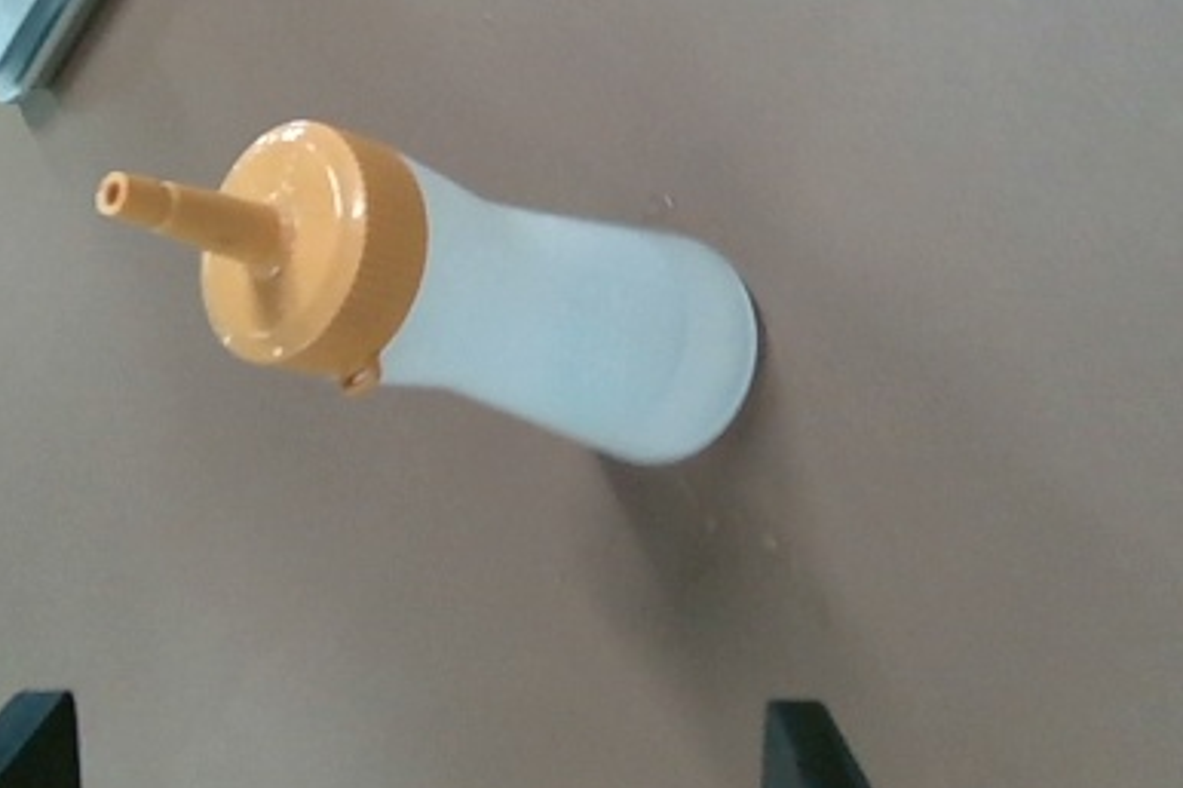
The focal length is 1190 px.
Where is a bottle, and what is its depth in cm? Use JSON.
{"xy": [357, 271], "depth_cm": 23.5}
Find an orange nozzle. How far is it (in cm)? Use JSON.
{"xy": [228, 225], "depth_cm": 23.8}
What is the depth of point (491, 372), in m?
0.281
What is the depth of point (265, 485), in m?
0.473
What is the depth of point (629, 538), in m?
0.364
